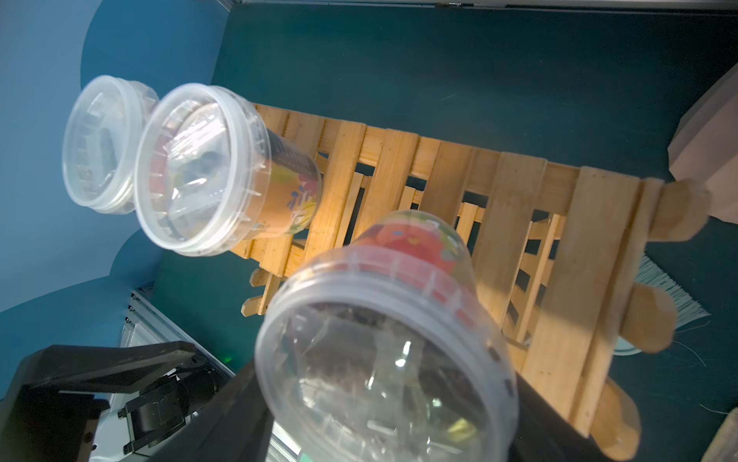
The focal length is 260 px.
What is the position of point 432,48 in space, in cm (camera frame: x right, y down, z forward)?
(10.6, -28.1, 41.6)

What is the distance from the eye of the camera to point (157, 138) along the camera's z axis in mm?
120

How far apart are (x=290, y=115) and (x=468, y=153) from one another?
0.122 meters

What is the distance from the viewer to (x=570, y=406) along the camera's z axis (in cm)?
11.2

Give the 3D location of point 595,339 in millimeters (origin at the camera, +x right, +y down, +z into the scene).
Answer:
(95, 42, 111)

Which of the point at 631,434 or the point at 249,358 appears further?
the point at 249,358

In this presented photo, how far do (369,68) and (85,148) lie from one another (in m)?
0.422

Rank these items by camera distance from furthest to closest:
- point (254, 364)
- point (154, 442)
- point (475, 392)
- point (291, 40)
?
point (291, 40) → point (154, 442) → point (254, 364) → point (475, 392)

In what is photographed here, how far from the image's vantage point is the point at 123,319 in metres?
0.699

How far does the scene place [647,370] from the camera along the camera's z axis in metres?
0.312

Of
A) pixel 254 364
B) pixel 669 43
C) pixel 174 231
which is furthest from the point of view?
pixel 669 43

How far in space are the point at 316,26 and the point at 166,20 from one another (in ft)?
1.073

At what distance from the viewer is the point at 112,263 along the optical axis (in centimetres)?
62.7

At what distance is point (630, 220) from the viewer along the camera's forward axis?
0.107m

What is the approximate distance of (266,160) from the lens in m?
0.106

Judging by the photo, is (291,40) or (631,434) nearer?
(631,434)

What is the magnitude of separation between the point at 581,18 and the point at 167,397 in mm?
850

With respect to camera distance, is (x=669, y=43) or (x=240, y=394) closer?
(x=240, y=394)

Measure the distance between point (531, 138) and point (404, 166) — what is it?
0.315 meters

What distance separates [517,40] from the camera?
36.9cm

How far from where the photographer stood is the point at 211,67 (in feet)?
2.063

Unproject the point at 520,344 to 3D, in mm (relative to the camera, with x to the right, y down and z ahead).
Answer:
(72, 50, 125)

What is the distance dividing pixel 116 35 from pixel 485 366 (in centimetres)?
76.3
